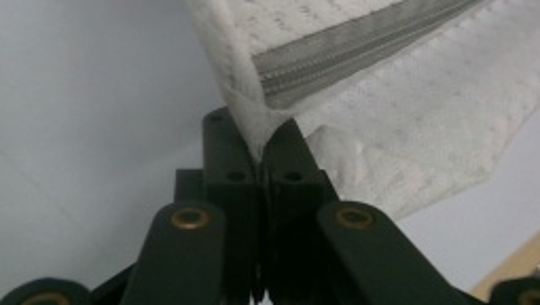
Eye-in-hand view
> Guess how far the surface at (x=361, y=83) is from the lens. Reply in plain English.
The surface at (x=361, y=83) sits about 0.181 meters away.
> Say the depth of the surface at (x=178, y=83). Reply in plain English.
About 0.142 meters.
> Need depth of the surface at (x=5, y=138) from the camera. Reply in plain English.
0.117 meters, roughly.
> So how far is the surface at (x=5, y=138) from the surface at (x=24, y=106)? Reply in plain English.
Just about 0.010 meters.
